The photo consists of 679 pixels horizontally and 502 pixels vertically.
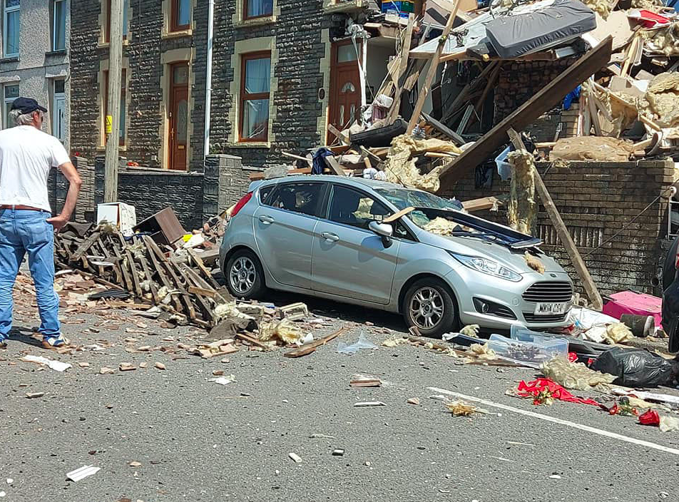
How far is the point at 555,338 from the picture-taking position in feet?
27.6

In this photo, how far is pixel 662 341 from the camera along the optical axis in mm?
9508

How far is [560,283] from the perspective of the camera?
9.20m

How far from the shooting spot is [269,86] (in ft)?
69.1

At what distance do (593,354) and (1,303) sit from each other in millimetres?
5678

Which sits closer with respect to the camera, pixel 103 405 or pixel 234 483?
pixel 234 483

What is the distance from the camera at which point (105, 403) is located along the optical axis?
586cm

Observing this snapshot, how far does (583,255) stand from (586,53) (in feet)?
11.4

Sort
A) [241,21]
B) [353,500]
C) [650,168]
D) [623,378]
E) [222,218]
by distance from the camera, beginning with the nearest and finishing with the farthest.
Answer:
[353,500] < [623,378] < [650,168] < [222,218] < [241,21]

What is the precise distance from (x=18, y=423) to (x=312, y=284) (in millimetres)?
5055

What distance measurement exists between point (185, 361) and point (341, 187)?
360 centimetres

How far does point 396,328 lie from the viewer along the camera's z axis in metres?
9.44

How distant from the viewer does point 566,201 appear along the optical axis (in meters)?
12.2

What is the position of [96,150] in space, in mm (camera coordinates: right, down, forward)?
(-7859, -3243, 26344)

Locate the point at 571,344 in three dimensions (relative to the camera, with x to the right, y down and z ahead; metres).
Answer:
(2.39, 0.96, 8.37)

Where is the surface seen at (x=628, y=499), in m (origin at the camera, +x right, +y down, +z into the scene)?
(1.53, 1.32, 4.32)

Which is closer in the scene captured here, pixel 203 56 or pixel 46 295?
pixel 46 295

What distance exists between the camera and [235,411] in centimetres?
576

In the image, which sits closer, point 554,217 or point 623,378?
point 623,378

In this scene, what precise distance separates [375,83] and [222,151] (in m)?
5.09

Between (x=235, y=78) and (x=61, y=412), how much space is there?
55.7ft

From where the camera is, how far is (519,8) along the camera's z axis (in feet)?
50.1

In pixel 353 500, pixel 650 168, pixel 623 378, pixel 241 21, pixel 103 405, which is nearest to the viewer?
pixel 353 500
